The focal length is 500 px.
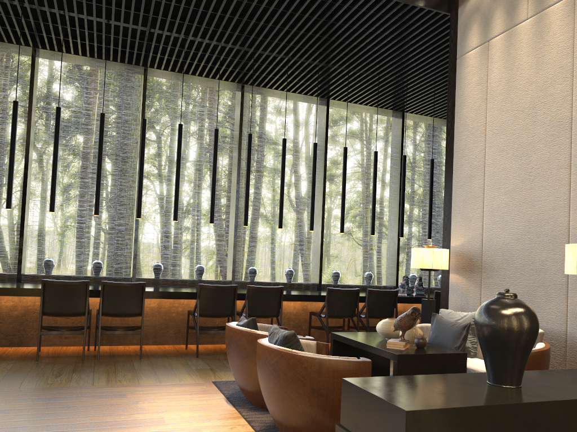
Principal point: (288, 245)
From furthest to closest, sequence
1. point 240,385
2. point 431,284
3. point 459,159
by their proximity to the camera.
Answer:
point 431,284, point 459,159, point 240,385

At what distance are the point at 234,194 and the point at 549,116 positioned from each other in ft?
15.9

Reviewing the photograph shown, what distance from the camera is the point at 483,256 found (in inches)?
190

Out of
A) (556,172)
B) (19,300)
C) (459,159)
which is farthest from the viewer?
(19,300)

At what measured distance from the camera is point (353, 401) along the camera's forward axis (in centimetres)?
242

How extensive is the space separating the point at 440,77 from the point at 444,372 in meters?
5.21

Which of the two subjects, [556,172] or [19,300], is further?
[19,300]

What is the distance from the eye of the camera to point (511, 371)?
249cm

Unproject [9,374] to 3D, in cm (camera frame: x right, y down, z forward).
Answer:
(-247, 115, 443)

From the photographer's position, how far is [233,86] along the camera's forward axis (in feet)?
26.5

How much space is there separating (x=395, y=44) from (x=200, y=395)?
4.90 meters

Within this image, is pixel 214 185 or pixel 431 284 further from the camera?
pixel 431 284

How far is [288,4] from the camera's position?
232 inches

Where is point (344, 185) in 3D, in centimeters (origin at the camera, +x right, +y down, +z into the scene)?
(81, -87, 724)

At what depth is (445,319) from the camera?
14.6ft

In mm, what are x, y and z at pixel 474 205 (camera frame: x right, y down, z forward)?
(1855, -405, 4983)

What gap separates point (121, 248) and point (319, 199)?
521 inches

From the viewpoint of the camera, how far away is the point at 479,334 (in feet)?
8.42

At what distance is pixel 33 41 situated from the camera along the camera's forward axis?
22.6ft

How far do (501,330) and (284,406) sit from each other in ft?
4.15

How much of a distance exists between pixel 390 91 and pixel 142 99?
3.87 meters

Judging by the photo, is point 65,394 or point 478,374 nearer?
point 478,374

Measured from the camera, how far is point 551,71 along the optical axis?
4196mm
